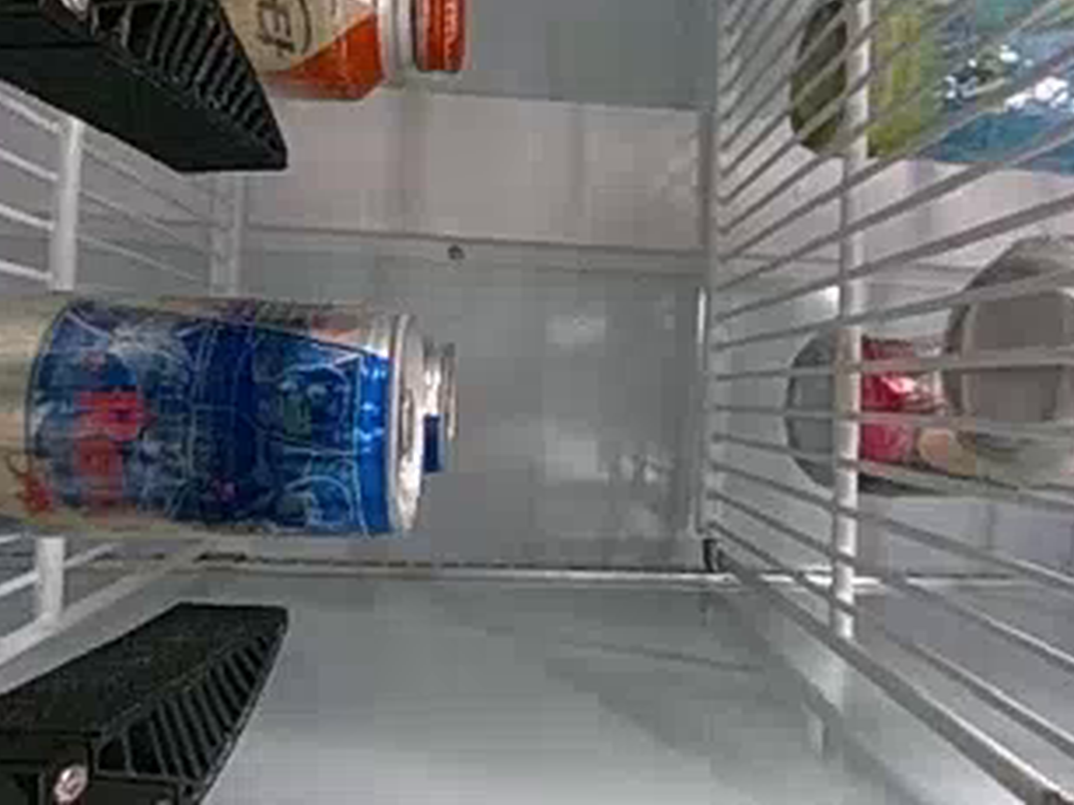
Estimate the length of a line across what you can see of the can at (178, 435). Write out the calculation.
Physical size ≈ 4.7 cm
Endpoints: (178, 529), (180, 298)
Size in pixels = √((180 − 178)² + (529 − 298)²) = 231 px
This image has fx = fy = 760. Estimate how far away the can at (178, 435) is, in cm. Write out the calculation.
Depth = focal length × physical size / size in pixels = 760 × 4.7 / 231 = 15.5 cm
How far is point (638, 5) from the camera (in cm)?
46.2
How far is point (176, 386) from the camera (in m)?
0.143
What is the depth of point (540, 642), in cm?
31.2
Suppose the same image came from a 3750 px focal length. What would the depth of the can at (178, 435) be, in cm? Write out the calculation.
Depth = focal length × physical size / size in pixels = 3750 × 4.7 / 231 = 76.3 cm
